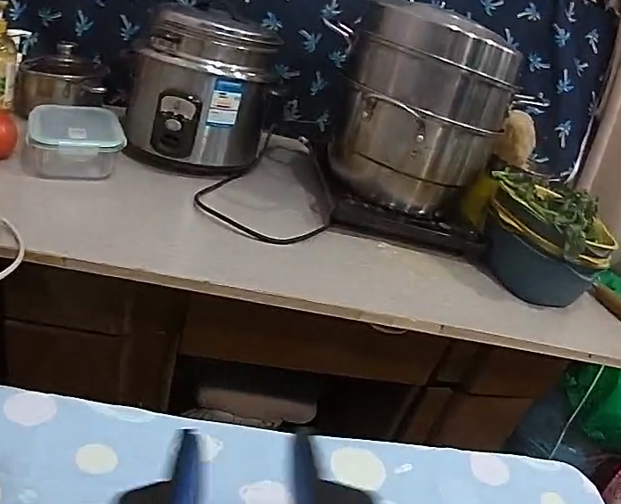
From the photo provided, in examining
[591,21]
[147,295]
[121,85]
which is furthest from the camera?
[591,21]

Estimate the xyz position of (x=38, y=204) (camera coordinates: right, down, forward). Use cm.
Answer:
(-36.0, -7.0, 66.8)

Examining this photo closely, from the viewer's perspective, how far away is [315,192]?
983 millimetres

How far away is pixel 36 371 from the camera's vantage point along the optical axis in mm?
794

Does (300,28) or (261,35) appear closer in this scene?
(261,35)

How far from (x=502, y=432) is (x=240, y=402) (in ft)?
1.835

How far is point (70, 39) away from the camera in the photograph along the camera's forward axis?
1038 mm

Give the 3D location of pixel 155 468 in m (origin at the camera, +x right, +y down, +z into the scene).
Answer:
(-0.125, 0.178, 0.413)

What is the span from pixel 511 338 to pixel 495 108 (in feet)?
1.185

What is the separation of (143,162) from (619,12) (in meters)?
1.111

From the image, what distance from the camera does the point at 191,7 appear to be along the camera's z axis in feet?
2.853

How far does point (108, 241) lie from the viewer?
636 mm

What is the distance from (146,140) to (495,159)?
635 millimetres

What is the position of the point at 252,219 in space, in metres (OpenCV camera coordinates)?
(-0.084, -0.048, 0.802)

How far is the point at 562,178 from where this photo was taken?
1.143m

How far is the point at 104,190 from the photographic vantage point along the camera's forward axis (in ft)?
2.494

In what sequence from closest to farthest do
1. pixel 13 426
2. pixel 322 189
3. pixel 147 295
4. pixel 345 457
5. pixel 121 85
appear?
1. pixel 13 426
2. pixel 345 457
3. pixel 147 295
4. pixel 322 189
5. pixel 121 85

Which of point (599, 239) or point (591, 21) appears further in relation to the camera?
point (591, 21)

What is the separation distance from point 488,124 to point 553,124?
38.2cm

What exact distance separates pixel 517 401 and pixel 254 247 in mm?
604

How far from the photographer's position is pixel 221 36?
0.804m

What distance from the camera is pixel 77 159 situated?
73.3 cm

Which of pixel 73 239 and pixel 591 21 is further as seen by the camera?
pixel 591 21
